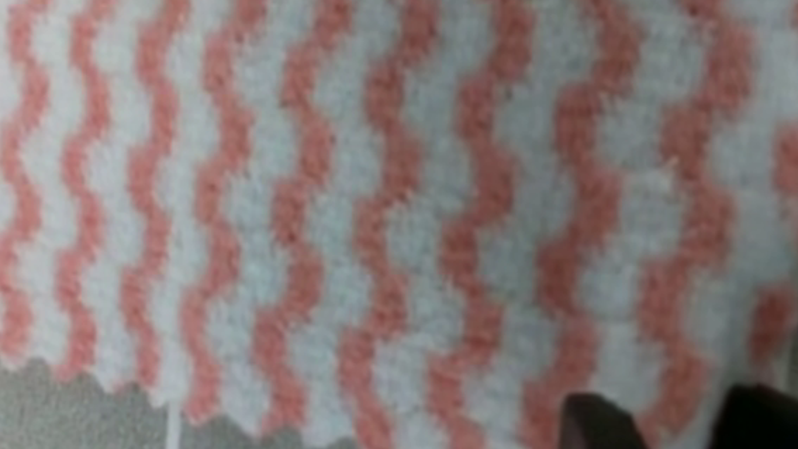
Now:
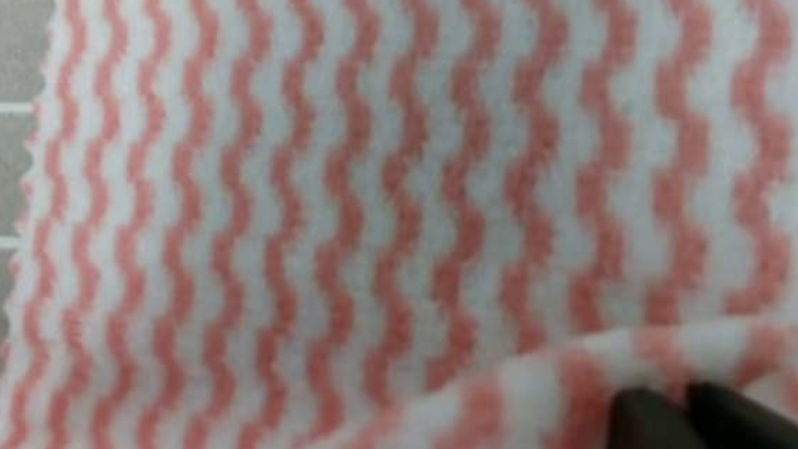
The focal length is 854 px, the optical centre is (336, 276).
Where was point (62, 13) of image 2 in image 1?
out of view
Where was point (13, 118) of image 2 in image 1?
out of view
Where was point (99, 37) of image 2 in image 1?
out of view
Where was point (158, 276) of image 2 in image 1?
out of view
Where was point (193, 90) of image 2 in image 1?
out of view
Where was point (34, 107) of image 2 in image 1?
out of view
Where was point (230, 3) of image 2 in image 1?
out of view
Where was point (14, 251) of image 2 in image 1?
out of view
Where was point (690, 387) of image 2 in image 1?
on the gripper
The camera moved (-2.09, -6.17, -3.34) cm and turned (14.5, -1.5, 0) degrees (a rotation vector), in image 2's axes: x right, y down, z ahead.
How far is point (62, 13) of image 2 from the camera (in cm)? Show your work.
Same point in image 1: out of view, so can't triangulate
Depth by eye ≈ 23.9 cm
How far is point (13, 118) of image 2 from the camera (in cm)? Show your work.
Same point in image 1: out of view, so can't triangulate
Depth by eye ≈ 24.2 cm
